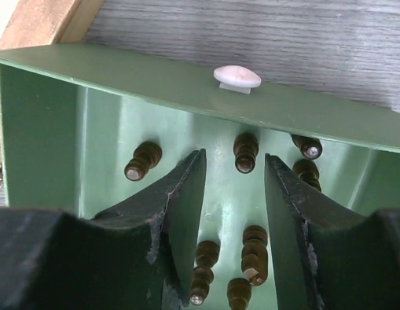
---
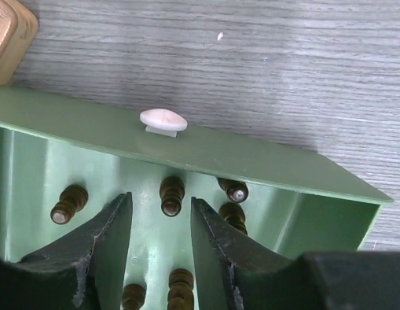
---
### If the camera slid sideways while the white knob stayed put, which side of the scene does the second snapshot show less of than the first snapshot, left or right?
left

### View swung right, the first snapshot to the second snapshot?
yes

